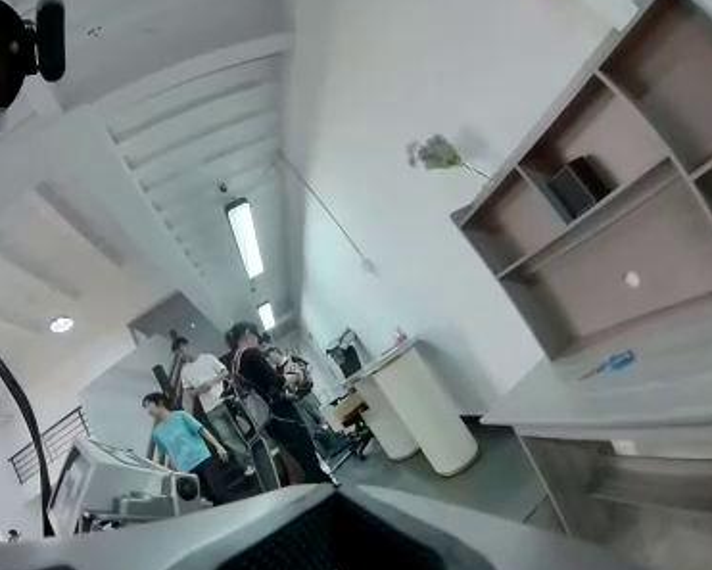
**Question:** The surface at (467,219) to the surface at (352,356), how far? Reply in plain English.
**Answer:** 204 centimeters

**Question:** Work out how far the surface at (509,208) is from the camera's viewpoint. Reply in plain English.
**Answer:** Roughly 85 centimeters.

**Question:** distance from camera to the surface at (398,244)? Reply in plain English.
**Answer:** 150 centimeters.

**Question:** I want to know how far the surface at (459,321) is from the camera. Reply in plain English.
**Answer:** 135 centimeters from the camera.

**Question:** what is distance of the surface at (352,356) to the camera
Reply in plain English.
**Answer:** About 267 centimeters from the camera.

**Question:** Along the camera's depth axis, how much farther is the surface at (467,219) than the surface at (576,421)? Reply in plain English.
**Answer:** I'd say 43 centimeters.

